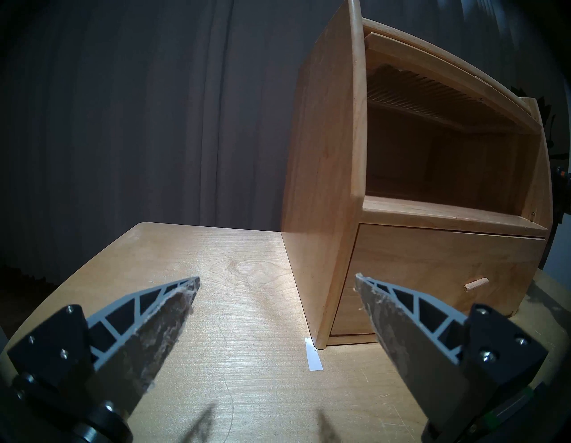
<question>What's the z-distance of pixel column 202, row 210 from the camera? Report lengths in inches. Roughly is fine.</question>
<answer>40 inches</answer>
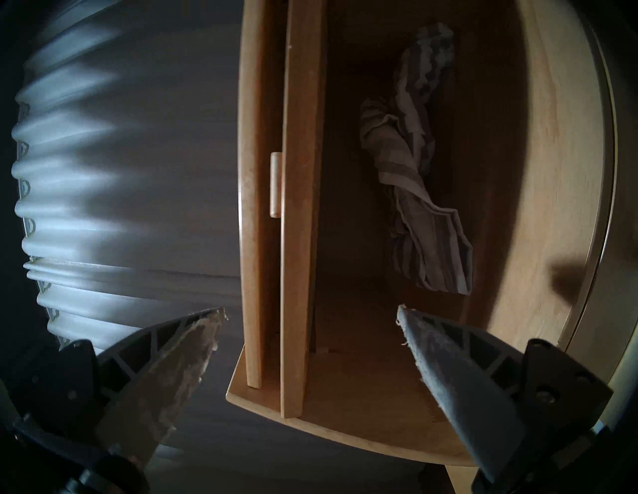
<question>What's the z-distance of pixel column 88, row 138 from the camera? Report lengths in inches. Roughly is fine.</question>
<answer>36 inches</answer>
